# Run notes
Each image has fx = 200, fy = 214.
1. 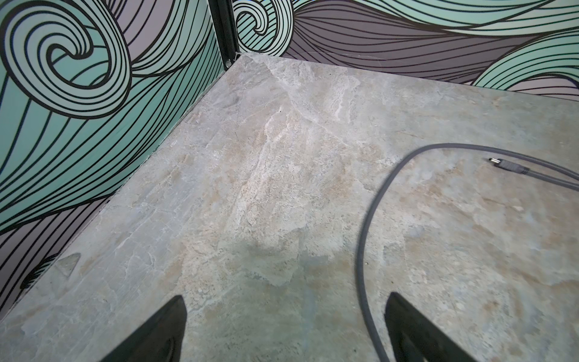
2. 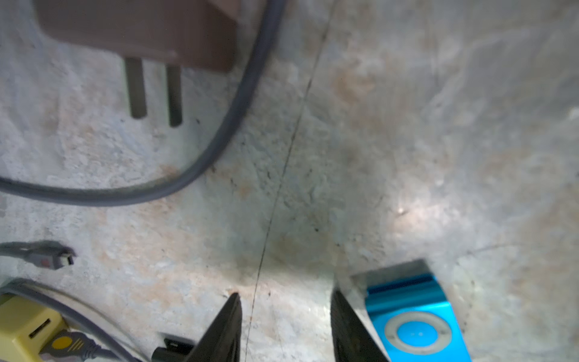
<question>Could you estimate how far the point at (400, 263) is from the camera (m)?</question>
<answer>Approx. 0.082 meters.</answer>
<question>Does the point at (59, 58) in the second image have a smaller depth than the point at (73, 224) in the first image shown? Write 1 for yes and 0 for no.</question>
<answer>1</answer>
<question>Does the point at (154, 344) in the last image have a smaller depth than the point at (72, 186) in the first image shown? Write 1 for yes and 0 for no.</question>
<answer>1</answer>
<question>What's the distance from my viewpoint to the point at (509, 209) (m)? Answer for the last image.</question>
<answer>Approx. 0.066 meters.</answer>
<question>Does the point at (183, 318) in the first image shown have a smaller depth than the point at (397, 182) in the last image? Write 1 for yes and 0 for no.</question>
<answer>0</answer>
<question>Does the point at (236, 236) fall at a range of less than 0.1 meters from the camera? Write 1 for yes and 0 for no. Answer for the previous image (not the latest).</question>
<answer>0</answer>
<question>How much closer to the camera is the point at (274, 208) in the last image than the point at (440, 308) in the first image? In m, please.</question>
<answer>0.068 meters.</answer>
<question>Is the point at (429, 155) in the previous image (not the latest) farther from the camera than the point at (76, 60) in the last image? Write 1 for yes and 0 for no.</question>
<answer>1</answer>
